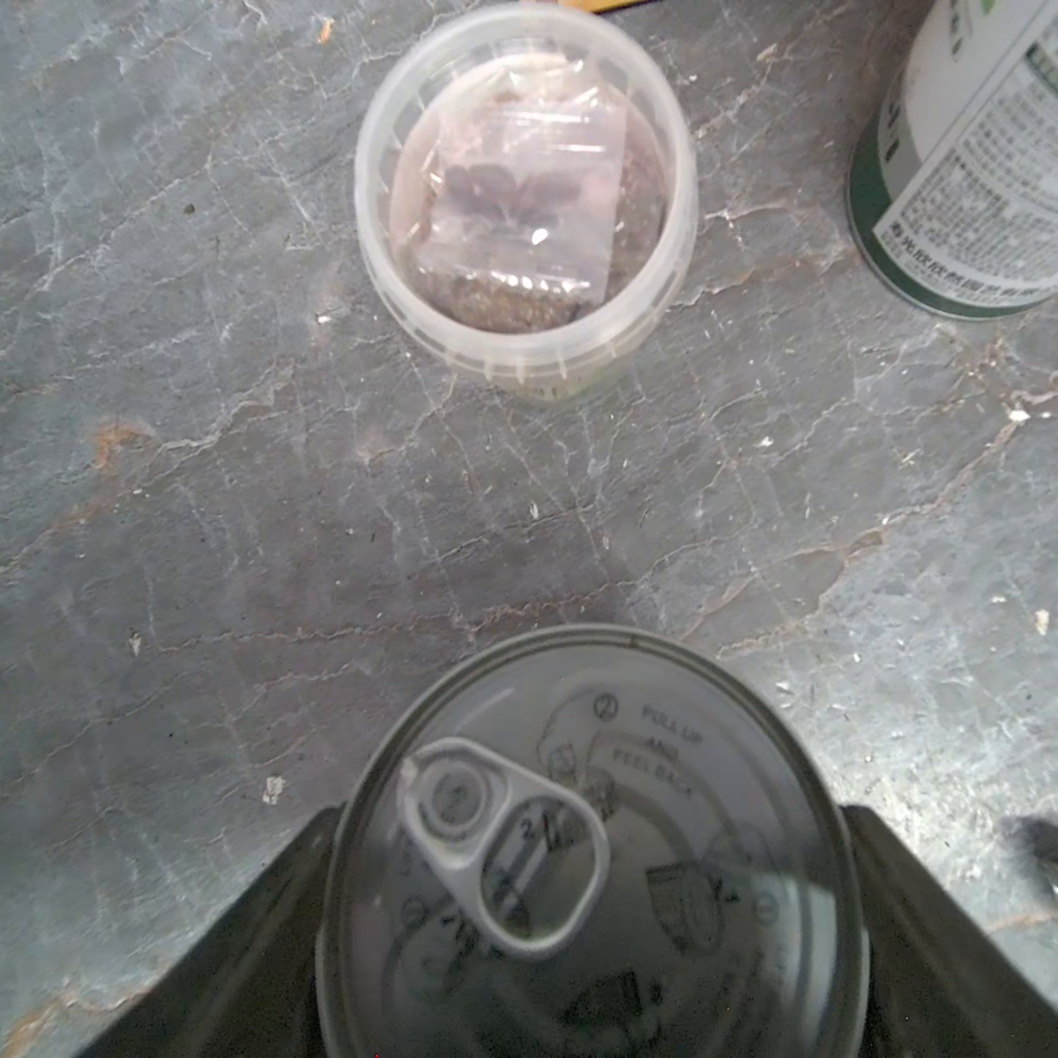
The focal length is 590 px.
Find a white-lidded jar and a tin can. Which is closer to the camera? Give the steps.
White-lidded jar: pixel (544, 365), depth ≈ 11.2 cm
Tin can: pixel (597, 879), depth ≈ 8.6 cm
Depths: 8.6 < 11.2
Closer to the camera: tin can
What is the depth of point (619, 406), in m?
0.175
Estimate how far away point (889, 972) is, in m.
0.075
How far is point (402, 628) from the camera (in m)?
0.173
